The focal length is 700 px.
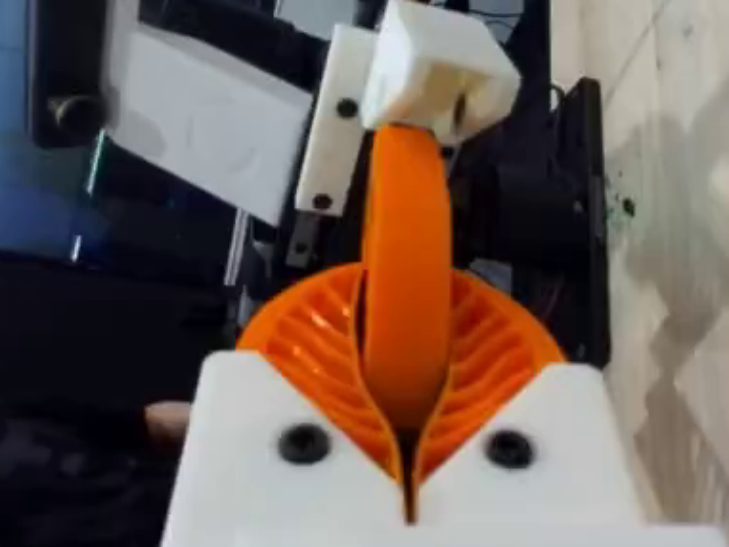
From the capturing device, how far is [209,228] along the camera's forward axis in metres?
2.513

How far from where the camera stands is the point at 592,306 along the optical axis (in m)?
0.395

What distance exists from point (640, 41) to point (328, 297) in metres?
0.340

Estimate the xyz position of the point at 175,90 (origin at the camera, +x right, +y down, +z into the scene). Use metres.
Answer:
(-0.078, -0.076, 0.292)

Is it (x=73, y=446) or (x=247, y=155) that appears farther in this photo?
(x=73, y=446)

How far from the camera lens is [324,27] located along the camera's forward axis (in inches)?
104.52

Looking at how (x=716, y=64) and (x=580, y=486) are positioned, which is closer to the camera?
(x=580, y=486)

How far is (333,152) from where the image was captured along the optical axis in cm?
26.1

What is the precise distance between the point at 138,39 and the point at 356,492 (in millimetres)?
227

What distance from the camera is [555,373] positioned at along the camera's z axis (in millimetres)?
157

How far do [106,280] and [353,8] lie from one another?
5.742 ft

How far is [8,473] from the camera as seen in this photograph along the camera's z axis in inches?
36.30

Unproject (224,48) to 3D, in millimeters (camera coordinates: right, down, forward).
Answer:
(-63, -102, 319)

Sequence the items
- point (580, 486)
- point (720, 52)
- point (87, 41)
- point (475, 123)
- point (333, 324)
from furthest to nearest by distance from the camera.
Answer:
point (720, 52)
point (87, 41)
point (475, 123)
point (333, 324)
point (580, 486)

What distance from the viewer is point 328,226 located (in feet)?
0.937

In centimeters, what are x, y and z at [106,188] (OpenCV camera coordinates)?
(-89.5, -29.7, 247.5)

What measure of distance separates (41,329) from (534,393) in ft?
4.275

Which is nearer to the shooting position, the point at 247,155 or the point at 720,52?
the point at 247,155

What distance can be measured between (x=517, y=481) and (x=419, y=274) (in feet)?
0.181

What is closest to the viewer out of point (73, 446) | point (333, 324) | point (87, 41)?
point (333, 324)

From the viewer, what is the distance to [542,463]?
136mm

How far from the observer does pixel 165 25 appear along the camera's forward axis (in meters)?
0.308

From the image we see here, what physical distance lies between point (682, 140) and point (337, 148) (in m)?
0.207
